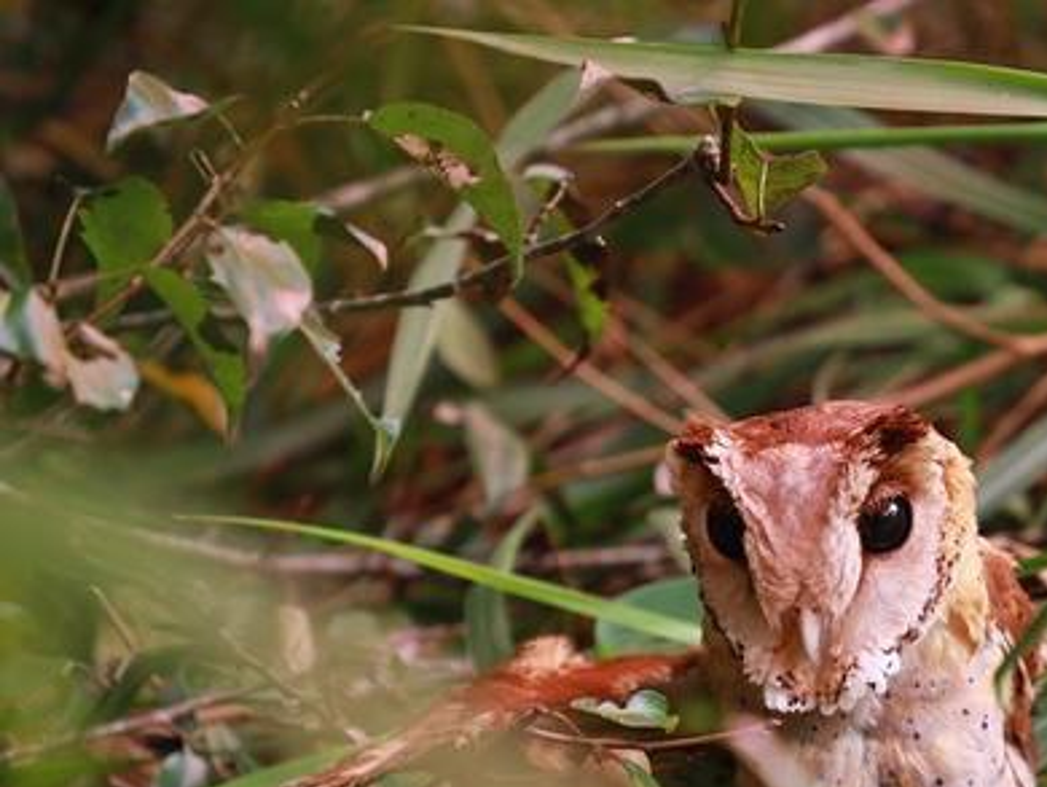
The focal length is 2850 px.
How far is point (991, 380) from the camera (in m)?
1.046
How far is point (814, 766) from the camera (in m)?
0.681
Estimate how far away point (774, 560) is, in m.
0.636
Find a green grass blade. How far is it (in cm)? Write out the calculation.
Position in the image: (489, 576)
Edges: (205, 517), (699, 635)
Size in the image = sqrt((699 - 205)**2 + (635 - 517)**2) = 508 px
Actual size ~ 14.3 cm
Depth = focal length * actual size / size in the image = 2850 * 14.3 / 508 = 80.2 cm
